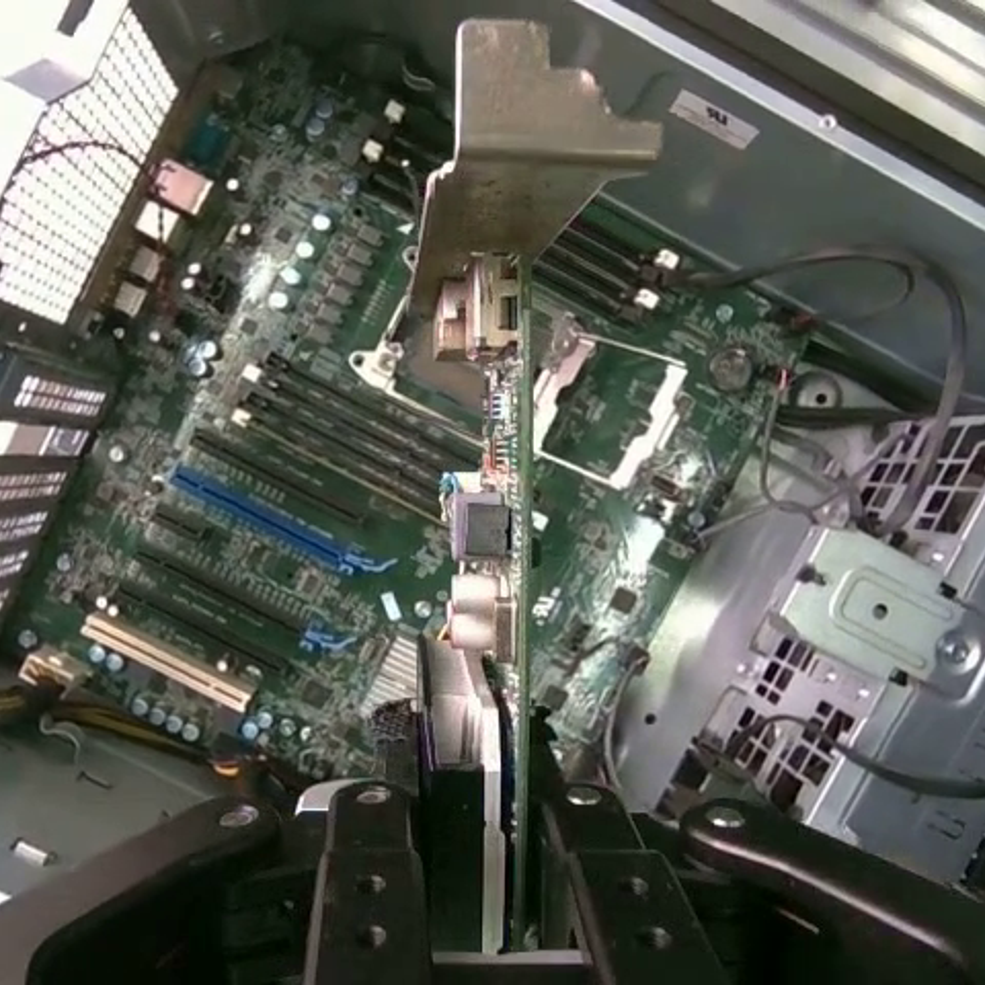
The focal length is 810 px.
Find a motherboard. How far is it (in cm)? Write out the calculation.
Location: (247, 565)
Opposite edges: (115, 329), (677, 590)
Size in the image = √((677 - 115)² + (590 - 329)²) = 620 px
Physical size ≈ 29.7 cm
Depth = focal length · physical size / size in the image = 810 · 29.7 / 620 = 38.8 cm
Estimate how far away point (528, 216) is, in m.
0.112
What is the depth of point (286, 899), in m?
0.097
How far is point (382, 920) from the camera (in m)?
0.078
